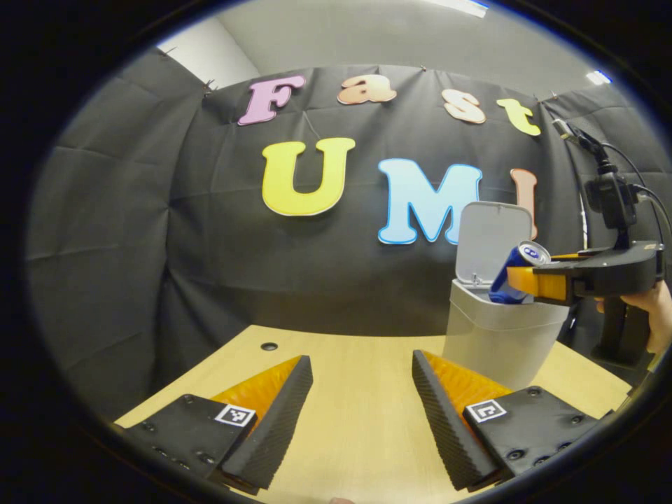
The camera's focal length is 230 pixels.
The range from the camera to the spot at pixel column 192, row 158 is 83.2cm.
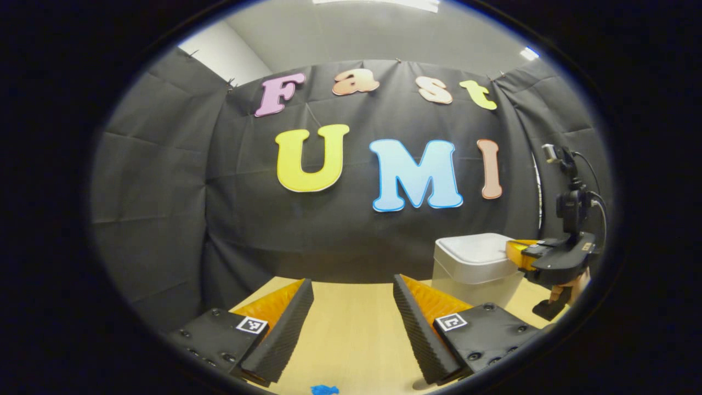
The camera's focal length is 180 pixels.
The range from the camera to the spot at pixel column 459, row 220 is 69.1cm.
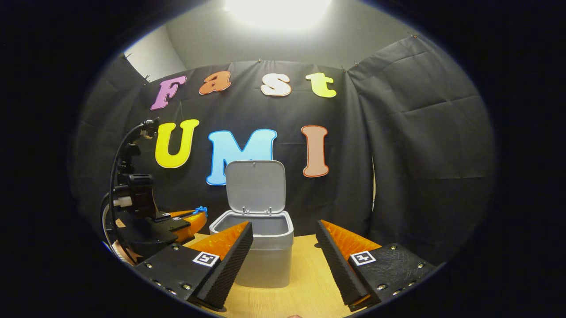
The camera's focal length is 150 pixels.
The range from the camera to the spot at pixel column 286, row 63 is 78.9cm.
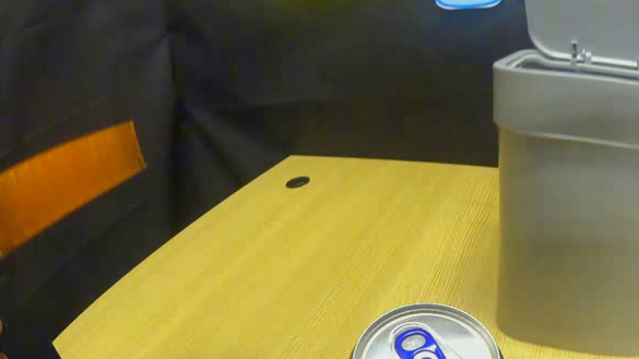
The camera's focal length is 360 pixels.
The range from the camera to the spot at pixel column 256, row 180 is 80.2cm.
